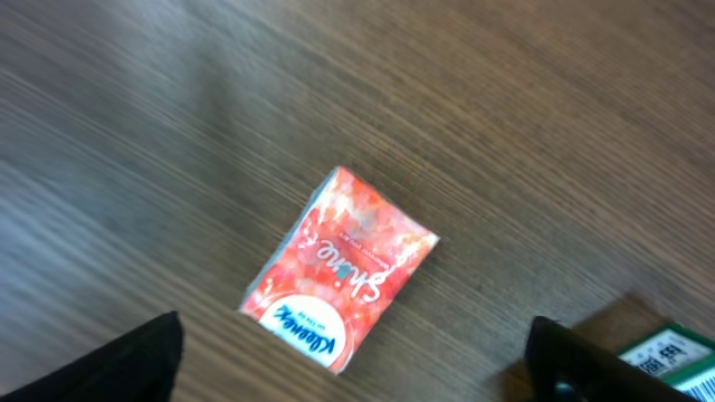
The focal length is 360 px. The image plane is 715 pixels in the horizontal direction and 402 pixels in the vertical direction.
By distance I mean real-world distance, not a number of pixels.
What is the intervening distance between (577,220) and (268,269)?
14.8cm

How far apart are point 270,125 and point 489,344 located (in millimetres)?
152

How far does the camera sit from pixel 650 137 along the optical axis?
6.85 inches

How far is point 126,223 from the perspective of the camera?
174 mm

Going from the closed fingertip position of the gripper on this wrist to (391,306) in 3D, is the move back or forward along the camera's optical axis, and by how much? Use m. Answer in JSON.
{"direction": "forward", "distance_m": 0.083}

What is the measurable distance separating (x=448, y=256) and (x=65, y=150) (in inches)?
7.52

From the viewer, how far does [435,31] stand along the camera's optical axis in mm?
170

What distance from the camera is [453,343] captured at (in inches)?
7.06

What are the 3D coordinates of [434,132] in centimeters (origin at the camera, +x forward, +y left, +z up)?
(17.3, -3.8, 3.2)

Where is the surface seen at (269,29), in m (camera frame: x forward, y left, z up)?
(0.169, 0.039, 0.080)

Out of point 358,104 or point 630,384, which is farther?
point 358,104

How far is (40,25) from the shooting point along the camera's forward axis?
16.7 centimetres

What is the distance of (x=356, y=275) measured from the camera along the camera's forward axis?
0.457ft

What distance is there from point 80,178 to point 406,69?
0.537 ft

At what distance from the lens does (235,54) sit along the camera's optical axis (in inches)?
6.67

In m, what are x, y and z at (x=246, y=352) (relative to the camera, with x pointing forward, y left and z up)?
(0.179, 0.053, -0.075)

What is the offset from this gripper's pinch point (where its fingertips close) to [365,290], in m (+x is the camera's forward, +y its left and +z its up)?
(0.045, -0.005, 0.000)

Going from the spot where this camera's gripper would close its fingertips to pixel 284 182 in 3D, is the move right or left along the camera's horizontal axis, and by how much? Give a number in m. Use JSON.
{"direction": "left", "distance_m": 0.033}

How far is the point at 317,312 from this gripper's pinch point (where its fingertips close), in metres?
0.049

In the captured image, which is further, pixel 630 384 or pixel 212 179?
pixel 212 179

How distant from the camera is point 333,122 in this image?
0.172 metres

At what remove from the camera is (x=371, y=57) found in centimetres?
17.0

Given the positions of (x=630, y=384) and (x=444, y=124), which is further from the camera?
(x=444, y=124)

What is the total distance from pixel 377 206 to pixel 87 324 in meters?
0.157
